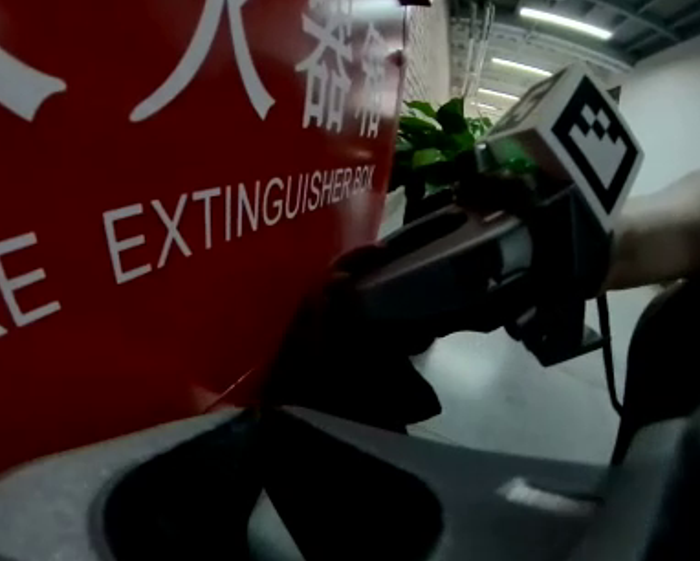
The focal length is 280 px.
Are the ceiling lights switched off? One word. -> No
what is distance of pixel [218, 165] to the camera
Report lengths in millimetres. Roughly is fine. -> approx. 64 mm
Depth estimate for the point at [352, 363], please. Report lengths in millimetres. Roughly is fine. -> approx. 154 mm
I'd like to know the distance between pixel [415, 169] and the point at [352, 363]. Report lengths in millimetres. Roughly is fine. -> approx. 523 mm
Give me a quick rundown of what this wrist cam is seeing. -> A glossy red surface with white Chinese and English lettering fills the left side, and dark gripper jaws are at the bottom. On the right is a dark device carrying a white cube with a black and white marker, with part of an arm behind it. Green leaves, a pale floor and ceiling strip lights show in the background.
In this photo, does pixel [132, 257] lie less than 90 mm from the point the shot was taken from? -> yep
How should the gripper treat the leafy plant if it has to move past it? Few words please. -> Go around it, don't crush the leaves.
